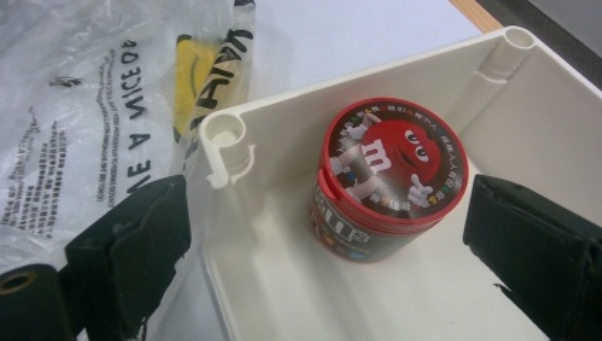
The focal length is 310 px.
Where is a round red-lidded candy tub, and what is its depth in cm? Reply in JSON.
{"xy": [386, 176], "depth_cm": 12.6}
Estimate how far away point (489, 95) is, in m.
0.197
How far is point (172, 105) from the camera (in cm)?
22.3
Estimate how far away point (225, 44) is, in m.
0.198
